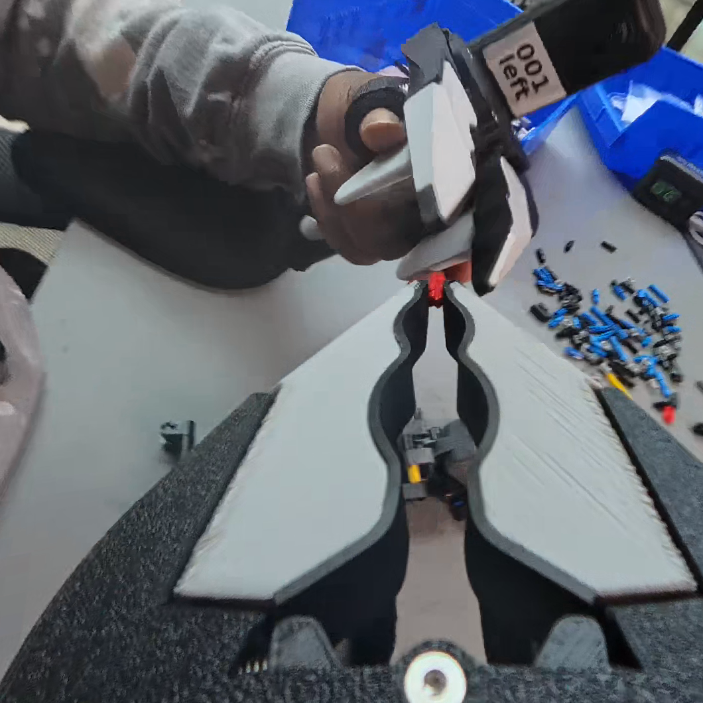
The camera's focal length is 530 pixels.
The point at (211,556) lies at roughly 7 cm from the camera.
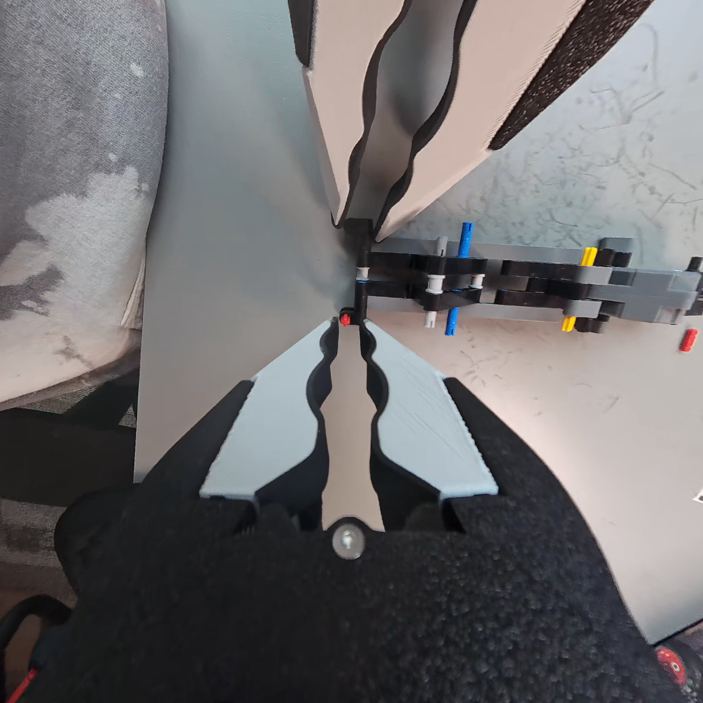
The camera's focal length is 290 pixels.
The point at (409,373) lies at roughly 10 cm from the camera.
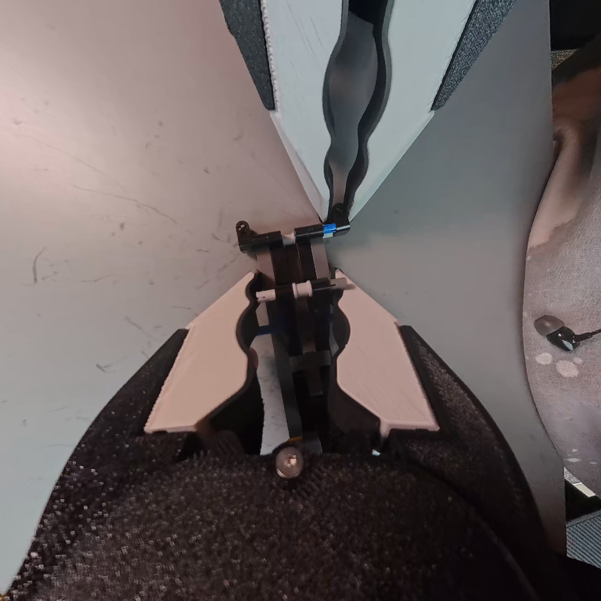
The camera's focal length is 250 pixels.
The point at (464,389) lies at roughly 7 cm from the camera.
